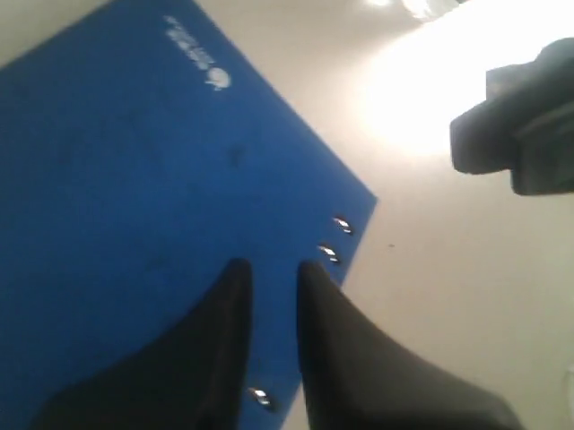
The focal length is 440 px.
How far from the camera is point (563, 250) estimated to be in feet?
1.420

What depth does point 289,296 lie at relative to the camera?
20.9 cm

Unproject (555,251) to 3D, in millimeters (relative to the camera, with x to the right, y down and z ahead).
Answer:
(254, 53, 420)

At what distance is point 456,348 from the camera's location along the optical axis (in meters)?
0.283

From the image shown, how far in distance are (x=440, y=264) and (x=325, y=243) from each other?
0.105 m

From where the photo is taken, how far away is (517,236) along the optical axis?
37.7 cm

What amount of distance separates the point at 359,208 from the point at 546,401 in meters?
0.233

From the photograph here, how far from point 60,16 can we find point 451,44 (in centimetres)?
32.8

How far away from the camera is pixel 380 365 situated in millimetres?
68

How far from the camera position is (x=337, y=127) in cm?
26.6

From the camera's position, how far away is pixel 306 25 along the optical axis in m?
0.273

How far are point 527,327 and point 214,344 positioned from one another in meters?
0.352

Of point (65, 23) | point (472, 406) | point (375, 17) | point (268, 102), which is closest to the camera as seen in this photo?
point (472, 406)

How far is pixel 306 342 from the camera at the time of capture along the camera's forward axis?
0.336 ft

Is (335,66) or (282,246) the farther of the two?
(335,66)

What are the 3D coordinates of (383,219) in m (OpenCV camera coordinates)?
(0.060, 0.015, 0.270)

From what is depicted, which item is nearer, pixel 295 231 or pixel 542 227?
pixel 295 231

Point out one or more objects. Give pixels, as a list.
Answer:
- binder [135,161]
